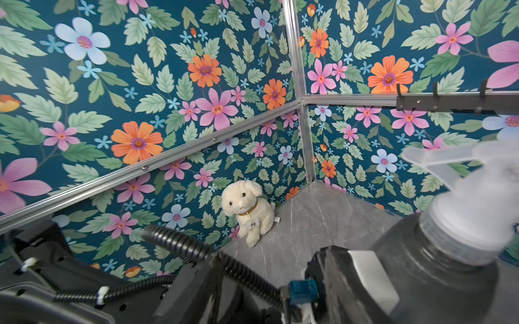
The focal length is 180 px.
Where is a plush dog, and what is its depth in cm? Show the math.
Pixel: (242, 201)
Edges: (229, 184), (266, 232)
Size in the image = √((266 - 229)² + (232 - 184)²) = 61 px
True size ≈ 22.7 cm
Depth = focal length · true size / size in the image = 180 · 22.7 / 61 = 67.0 cm
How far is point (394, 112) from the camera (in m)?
0.56
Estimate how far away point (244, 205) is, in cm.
64.4
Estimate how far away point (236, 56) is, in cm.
62.1
